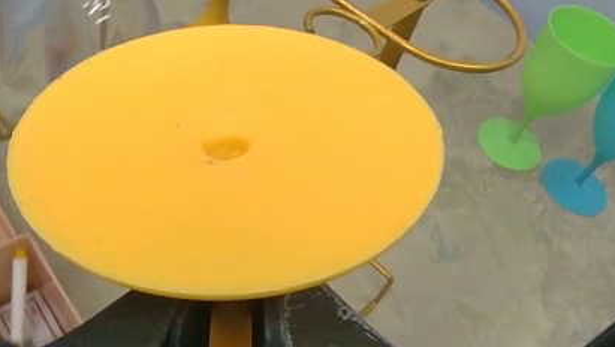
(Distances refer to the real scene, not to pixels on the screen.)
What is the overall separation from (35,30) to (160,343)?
38.6 cm

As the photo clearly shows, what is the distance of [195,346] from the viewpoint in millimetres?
97

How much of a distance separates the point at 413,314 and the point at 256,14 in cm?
39.9

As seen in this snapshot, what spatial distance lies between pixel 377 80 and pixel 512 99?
70.1 cm

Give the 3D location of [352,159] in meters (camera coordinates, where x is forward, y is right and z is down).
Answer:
(0.107, 0.007, -0.002)

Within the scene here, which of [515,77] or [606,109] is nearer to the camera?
[606,109]

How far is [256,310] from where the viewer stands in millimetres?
103

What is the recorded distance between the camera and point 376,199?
9.9cm

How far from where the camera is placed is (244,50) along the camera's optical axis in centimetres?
12.9

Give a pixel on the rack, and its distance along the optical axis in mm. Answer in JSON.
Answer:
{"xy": [410, 9], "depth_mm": 280}

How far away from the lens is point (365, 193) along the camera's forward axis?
100mm

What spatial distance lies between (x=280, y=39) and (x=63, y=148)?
5.1 centimetres

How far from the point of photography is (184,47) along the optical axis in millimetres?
129

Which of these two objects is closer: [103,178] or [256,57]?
[103,178]

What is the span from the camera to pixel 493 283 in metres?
0.614

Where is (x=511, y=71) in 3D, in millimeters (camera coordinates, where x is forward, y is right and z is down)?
(810, 255, -129)

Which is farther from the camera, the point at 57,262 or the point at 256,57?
the point at 57,262

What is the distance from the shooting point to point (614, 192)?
726 millimetres
